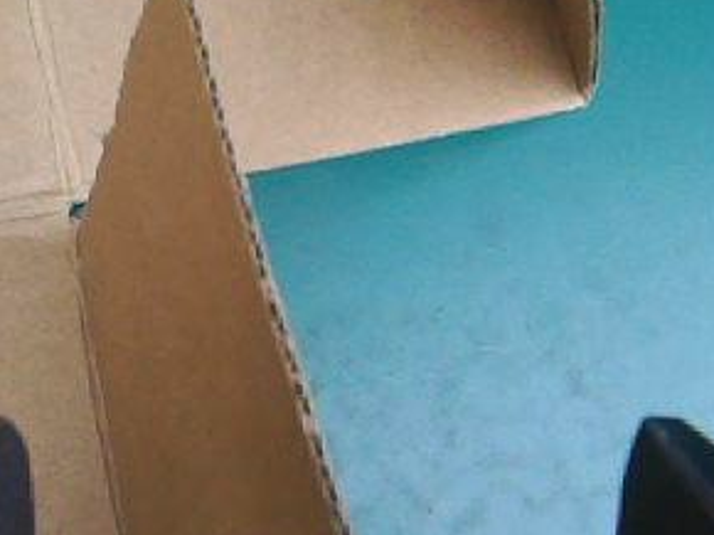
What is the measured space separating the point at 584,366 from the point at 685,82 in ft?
0.204

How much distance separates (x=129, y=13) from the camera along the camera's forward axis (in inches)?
8.89

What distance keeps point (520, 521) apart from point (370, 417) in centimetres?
3.1

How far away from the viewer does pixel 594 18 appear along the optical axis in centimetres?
23.1

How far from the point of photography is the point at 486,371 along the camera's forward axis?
0.223 m

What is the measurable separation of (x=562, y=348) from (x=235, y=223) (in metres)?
0.105

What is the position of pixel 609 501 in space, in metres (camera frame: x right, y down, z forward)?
(0.044, 0.041, 0.221)

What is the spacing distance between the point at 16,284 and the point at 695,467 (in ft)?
0.446

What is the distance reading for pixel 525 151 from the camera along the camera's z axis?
9.21 inches

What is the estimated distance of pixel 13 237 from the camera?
0.696 feet

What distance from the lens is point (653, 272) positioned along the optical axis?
0.765 feet

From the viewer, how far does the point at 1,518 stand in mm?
110

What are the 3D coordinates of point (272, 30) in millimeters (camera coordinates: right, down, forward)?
(-16, -45, 230)

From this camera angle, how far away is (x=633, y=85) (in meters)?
0.242

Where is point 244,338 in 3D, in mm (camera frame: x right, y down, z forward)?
(-13, 8, 138)

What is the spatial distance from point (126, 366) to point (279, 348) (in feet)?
0.228

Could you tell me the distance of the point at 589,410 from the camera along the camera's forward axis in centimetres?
22.4

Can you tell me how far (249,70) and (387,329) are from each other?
0.181 ft
